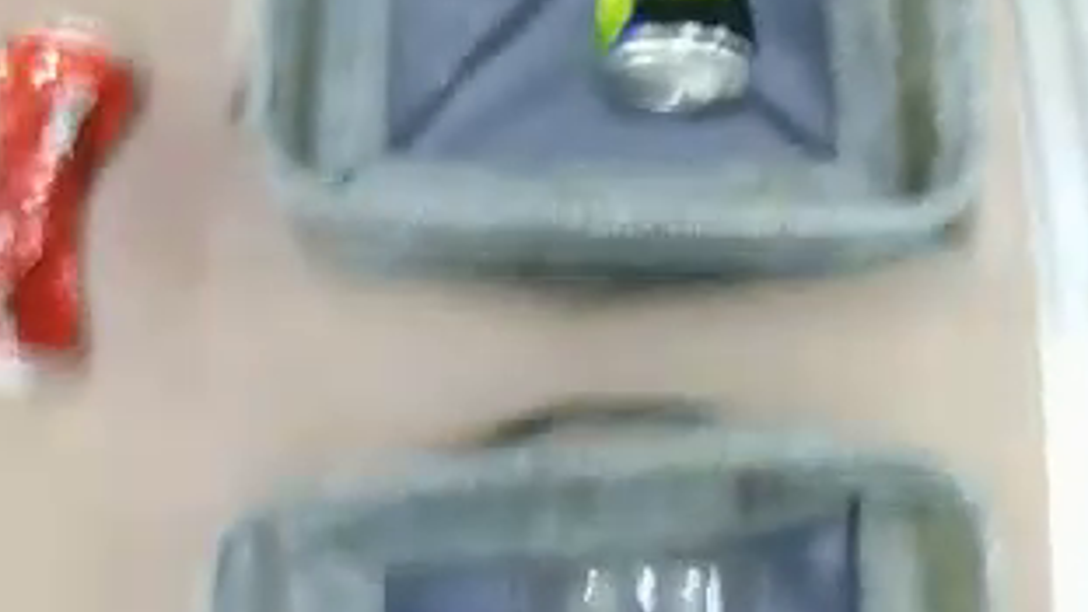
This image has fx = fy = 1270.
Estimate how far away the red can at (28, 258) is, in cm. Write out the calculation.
Actual size ≈ 12.8 cm
Edge pixels: (4, 386), (74, 22)
Size in pixels = √((74 - 4)² + (386 - 22)²) = 371 px
Depth = focal length · actual size / size in pixels = 1270 · 12.8 / 371 = 43.8 cm
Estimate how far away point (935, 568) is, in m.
0.368
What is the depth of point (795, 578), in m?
0.420
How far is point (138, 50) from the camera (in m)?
0.460
